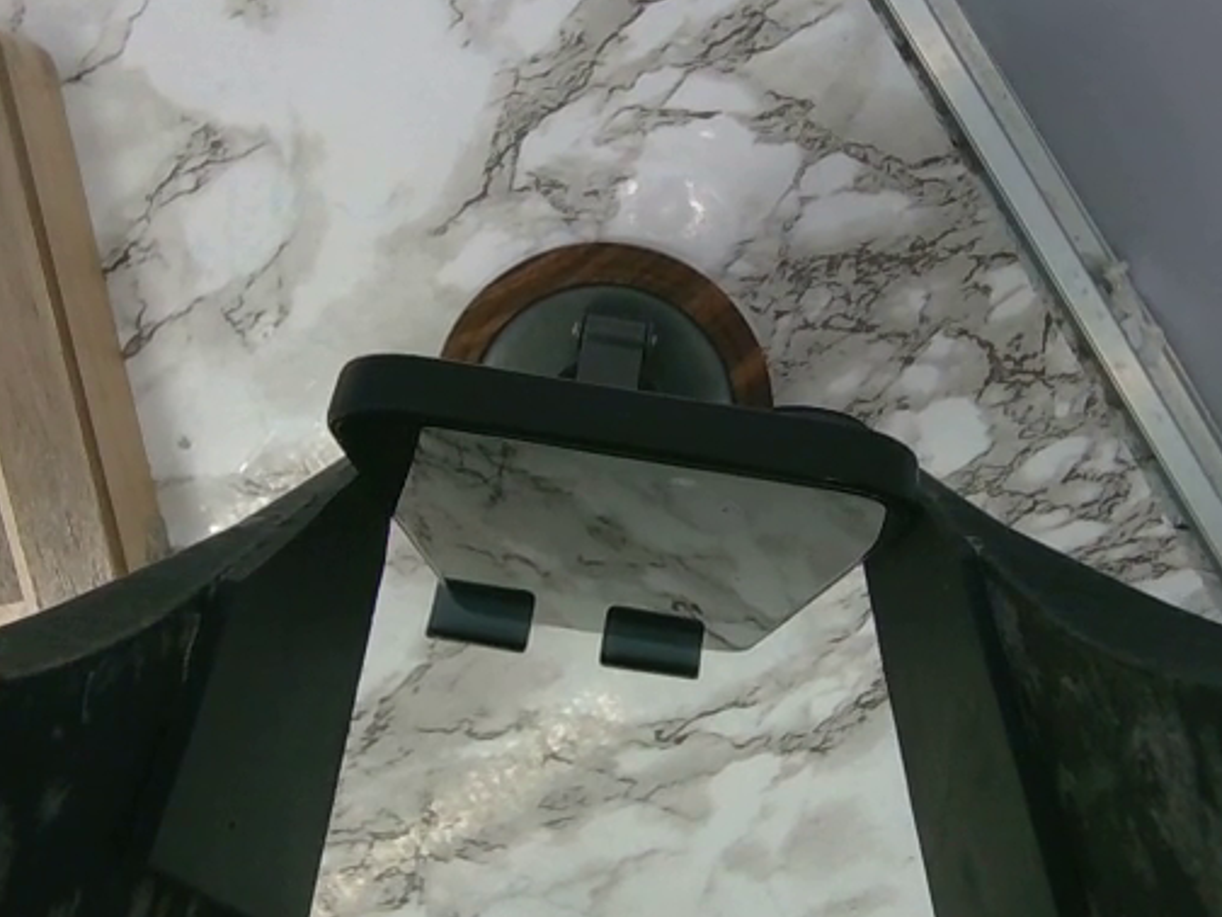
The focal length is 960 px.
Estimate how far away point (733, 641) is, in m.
0.211
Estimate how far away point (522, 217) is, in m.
0.263
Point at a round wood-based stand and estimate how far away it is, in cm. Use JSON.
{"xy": [653, 311], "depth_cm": 25.7}
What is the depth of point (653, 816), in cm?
27.9
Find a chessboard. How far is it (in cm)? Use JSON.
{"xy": [18, 493], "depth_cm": 23.9}
